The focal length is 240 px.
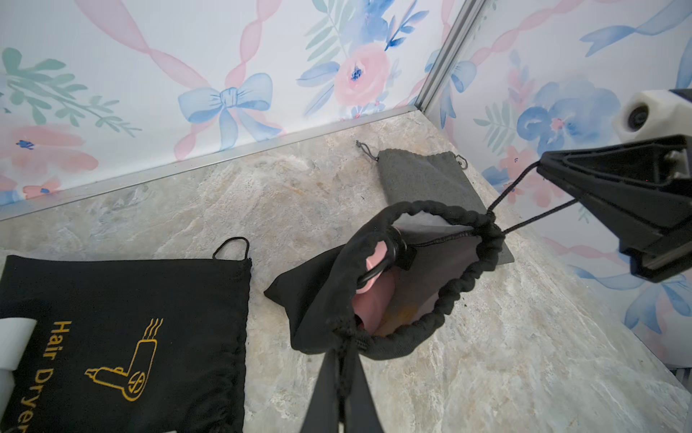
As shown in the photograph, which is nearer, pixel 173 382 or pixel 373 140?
pixel 173 382

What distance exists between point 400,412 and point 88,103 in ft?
1.673

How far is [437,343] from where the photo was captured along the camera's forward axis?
0.342 m

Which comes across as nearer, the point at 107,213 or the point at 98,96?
the point at 98,96

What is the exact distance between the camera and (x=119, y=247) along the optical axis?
306mm

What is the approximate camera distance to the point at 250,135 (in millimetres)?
451

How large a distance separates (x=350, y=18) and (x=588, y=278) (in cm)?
67.8

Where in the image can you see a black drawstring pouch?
(318, 296)

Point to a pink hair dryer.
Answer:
(371, 304)

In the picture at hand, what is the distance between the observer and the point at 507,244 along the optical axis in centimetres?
47.0

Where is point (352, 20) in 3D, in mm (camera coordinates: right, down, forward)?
(19, -307, 397)

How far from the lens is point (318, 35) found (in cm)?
38.4

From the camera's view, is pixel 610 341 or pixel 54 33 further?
pixel 610 341

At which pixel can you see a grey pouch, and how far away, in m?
(422, 179), 0.458 m

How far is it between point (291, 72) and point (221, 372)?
1.350ft

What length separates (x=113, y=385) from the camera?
0.240 meters

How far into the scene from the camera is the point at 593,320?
0.429 meters

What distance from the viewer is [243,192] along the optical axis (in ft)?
1.274

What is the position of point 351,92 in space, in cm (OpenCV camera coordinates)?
(2.1, -25.3, 51.3)

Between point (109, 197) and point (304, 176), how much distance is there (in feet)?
0.905
